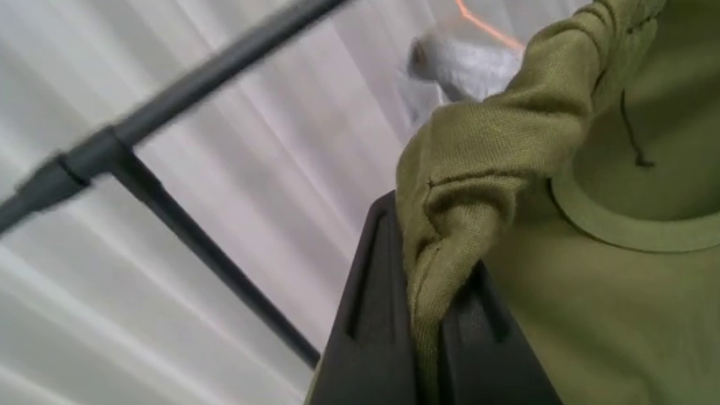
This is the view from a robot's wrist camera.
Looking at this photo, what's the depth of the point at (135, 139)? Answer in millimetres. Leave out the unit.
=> 349
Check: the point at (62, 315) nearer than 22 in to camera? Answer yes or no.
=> No
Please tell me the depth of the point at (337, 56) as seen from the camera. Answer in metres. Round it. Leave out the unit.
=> 1.00
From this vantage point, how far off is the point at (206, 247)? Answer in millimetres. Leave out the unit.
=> 410
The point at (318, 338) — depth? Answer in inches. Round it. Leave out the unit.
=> 50
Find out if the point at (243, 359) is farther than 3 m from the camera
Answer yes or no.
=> No
